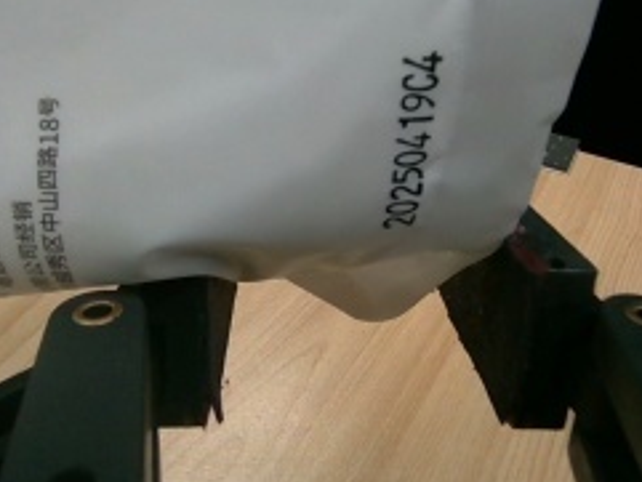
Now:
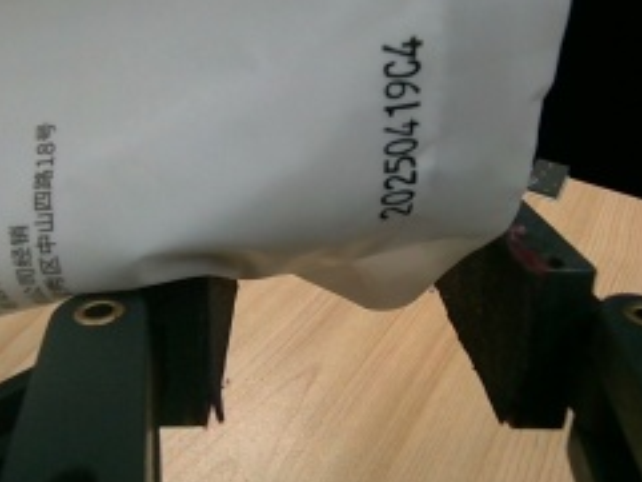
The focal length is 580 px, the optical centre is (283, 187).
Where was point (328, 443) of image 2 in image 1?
[336, 419]
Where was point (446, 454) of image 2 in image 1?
[456, 429]
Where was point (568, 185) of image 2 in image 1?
[579, 158]
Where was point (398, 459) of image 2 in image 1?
[407, 435]
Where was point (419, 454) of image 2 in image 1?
[429, 429]
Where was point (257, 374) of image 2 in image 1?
[263, 351]
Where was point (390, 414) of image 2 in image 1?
[398, 389]
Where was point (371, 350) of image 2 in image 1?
[379, 326]
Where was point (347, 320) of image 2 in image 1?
hidden
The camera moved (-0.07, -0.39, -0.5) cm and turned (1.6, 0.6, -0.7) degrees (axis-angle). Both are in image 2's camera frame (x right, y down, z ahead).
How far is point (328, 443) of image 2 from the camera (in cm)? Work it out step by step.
In image 1: (336, 419)
Lens distortion: small
Corrected for the turn = (336, 419) rotated by (-1.6, -0.6, 0.7) degrees = (327, 438)
Shift in y = 438 - 443 = -5 px, too small to triangulate
Depth by eye ≈ 19.6 cm
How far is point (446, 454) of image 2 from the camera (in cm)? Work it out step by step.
In image 1: (456, 429)
Lens distortion: small
Corrected for the turn = (456, 429) rotated by (-1.6, -0.6, 0.7) degrees = (448, 450)
Shift in y = 450 - 454 = -4 px, too small to triangulate
Depth by eye ≈ 19.4 cm
